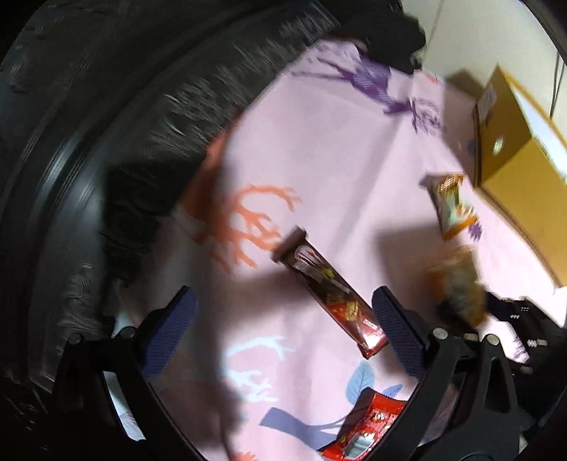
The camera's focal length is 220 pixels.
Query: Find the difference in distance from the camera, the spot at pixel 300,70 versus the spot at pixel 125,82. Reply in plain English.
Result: The depth offset of the spot at pixel 300,70 relative to the spot at pixel 125,82 is 0.17 m.
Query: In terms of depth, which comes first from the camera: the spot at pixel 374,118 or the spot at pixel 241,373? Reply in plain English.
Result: Comparing the spot at pixel 374,118 and the spot at pixel 241,373, the smaller distance from the camera belongs to the spot at pixel 241,373.
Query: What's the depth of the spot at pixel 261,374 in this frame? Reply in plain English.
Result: The range from the camera to the spot at pixel 261,374 is 0.15 m.
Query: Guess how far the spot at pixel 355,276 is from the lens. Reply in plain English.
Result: From the lens, the spot at pixel 355,276 is about 0.18 m away.
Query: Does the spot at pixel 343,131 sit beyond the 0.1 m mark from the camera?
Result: Yes
